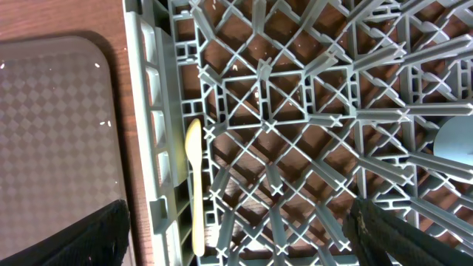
Laterally, the yellow spoon lies away from the gripper tips by 4 centimetres to the left.
Along where the gripper points, the separation between its tips and the yellow spoon is 17 centimetres.
For the fingers to line up with the grey rack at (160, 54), the hand should shift 7 centimetres to the left.
Measured in the wrist cam image, the grey rack's vertical distance from the end effector's aim line is 4 centimetres up.
Looking through the camera, the grey rack is about 24 centimetres away.
